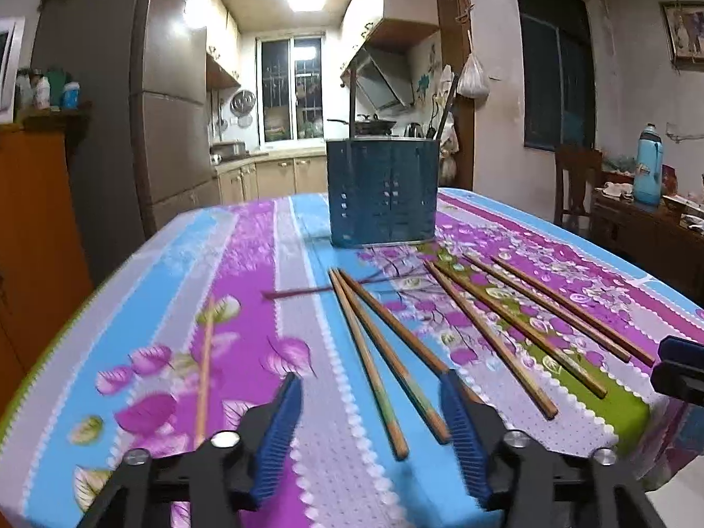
Query: What's the length of the vector from the lone chopstick near 206,355 to the blue holder near 384,194 in metres?
Result: 0.281
Query: check: width of the blue holder near 384,194 < 0.3 meters?
Result: Yes.
Query: Check which of the blue holder near 384,194 and the lone chopstick near 206,355 is farther from the camera.
Result: blue holder
